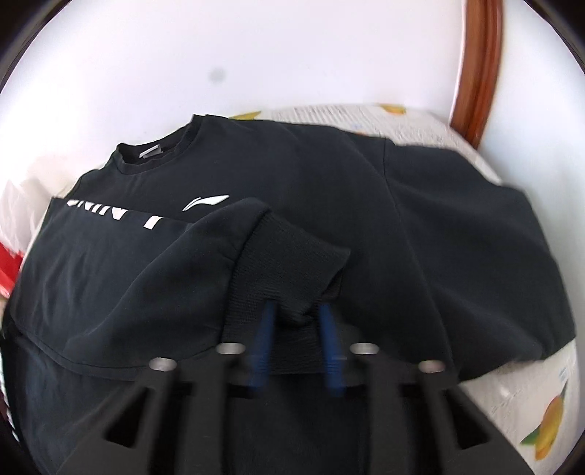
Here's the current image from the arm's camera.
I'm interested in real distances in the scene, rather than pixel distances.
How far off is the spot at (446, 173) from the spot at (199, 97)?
Approximately 13.1 in.
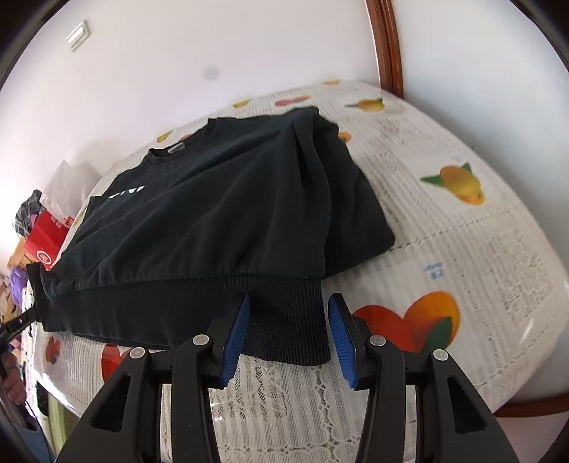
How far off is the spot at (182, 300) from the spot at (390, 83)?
Approximately 25.9 in.
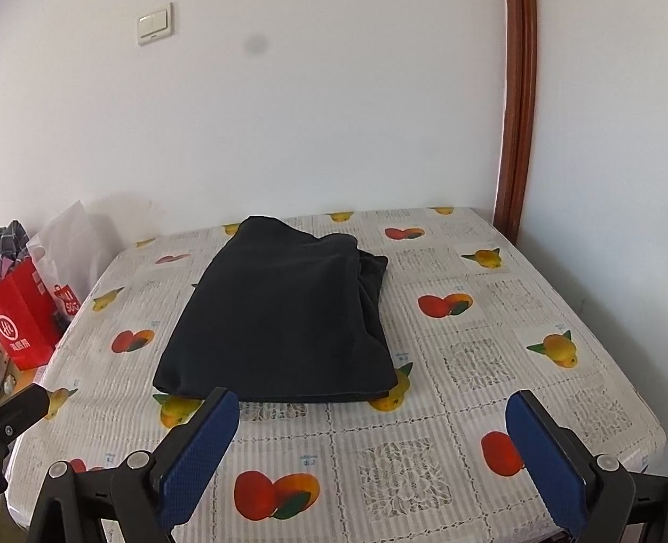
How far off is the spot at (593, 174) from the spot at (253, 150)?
Approximately 27.3 in.
